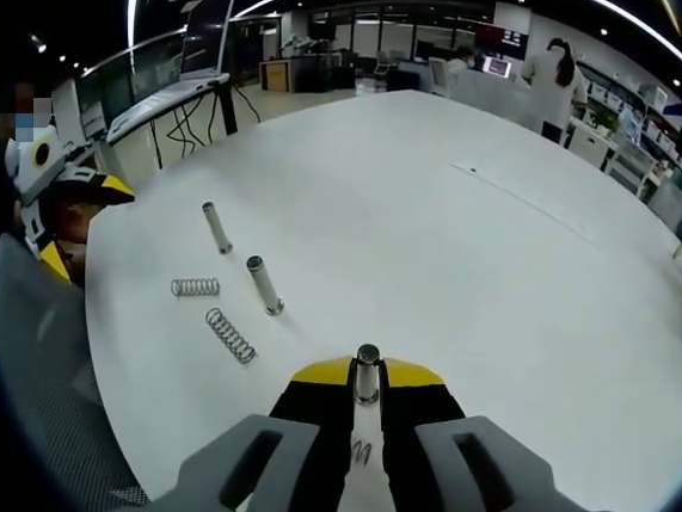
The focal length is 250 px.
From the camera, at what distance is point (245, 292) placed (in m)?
0.22

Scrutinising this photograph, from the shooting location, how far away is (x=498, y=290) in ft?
0.68

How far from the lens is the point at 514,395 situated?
139 millimetres

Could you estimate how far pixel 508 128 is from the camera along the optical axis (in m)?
0.61

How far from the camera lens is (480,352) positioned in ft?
0.56

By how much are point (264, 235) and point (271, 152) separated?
0.23m

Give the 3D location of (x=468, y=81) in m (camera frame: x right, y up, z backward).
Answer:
(0.605, 0.854, -0.899)

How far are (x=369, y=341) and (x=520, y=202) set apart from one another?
320 mm

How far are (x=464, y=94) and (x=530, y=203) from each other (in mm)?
1000

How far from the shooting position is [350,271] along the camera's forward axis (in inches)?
9.15

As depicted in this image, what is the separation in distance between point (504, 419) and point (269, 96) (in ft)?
17.57

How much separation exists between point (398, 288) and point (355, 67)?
18.170 feet

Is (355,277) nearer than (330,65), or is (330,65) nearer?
(355,277)

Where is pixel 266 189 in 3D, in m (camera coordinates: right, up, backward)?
(-0.104, 0.092, -0.333)

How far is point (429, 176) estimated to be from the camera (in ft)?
1.16

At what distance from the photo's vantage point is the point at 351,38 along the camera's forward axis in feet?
12.71

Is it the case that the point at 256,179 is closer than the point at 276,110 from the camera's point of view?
Yes

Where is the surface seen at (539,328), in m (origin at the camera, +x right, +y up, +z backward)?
(0.182, -0.070, -0.174)

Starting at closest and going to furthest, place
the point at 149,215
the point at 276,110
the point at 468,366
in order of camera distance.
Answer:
the point at 468,366 < the point at 149,215 < the point at 276,110

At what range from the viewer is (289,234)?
26.8 cm

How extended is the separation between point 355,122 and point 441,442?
601mm

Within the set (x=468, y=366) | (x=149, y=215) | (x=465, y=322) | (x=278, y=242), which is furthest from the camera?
(x=149, y=215)

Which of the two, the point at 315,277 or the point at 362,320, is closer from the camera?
the point at 362,320
